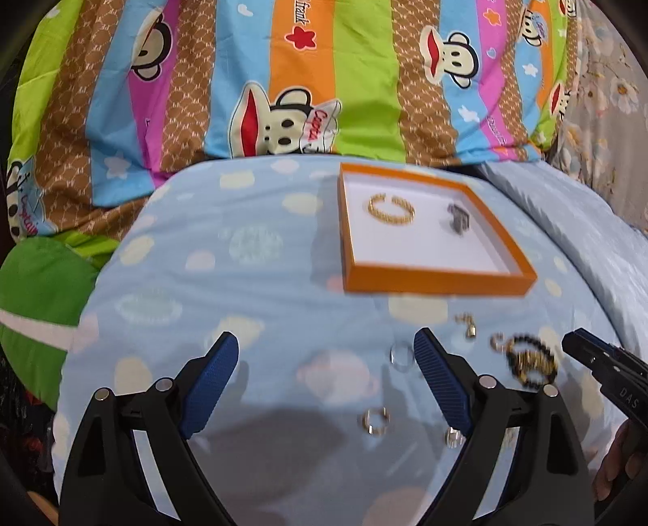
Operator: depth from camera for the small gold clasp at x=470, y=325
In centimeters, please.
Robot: 17.8 centimeters
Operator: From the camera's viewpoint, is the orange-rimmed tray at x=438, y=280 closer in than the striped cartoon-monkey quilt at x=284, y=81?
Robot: Yes
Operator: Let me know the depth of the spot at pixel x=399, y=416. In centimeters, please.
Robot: 13.1 centimeters
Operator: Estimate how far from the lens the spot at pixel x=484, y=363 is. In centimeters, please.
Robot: 15.7 centimeters
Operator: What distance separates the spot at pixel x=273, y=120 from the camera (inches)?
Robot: 15.5 inches
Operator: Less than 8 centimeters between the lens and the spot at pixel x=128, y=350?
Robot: No
